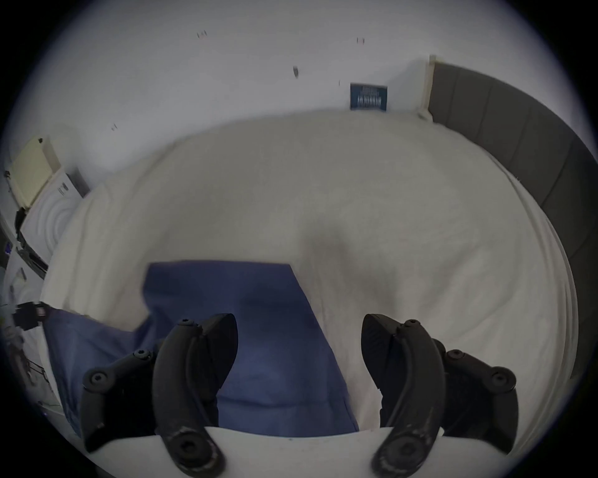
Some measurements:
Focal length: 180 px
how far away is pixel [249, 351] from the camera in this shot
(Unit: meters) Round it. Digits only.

0.13

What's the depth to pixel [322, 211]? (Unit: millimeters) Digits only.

215

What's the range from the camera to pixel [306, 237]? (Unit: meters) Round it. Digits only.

0.19

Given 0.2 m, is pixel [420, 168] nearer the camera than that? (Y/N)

N

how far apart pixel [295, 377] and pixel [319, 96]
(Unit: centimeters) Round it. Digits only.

85

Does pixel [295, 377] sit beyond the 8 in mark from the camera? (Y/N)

N

